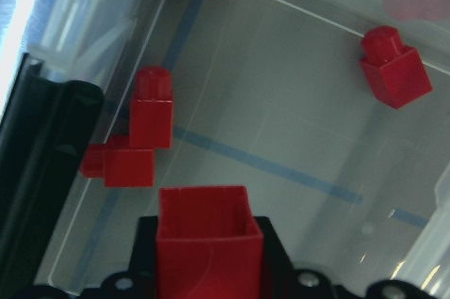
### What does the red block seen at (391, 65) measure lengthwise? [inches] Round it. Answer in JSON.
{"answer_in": 2}

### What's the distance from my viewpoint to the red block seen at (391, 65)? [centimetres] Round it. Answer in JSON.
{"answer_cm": 29}

